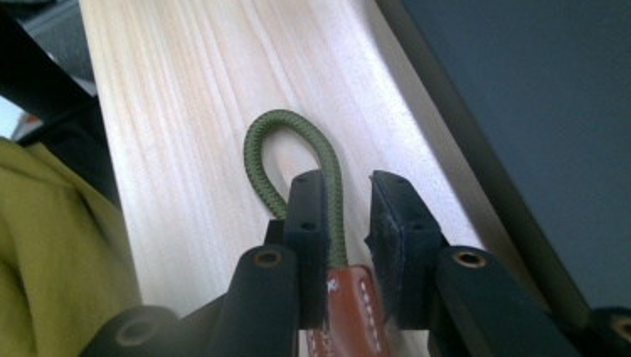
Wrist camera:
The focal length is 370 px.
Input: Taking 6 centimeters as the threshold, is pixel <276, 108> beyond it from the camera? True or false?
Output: true
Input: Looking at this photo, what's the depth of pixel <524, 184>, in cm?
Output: about 12.5 centimeters
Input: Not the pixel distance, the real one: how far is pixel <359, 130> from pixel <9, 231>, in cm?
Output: about 20.7 centimeters
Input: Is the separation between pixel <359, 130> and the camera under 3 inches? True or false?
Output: false
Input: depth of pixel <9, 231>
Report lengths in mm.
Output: about 206 millimeters
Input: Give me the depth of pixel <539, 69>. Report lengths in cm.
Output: about 13.3 centimeters
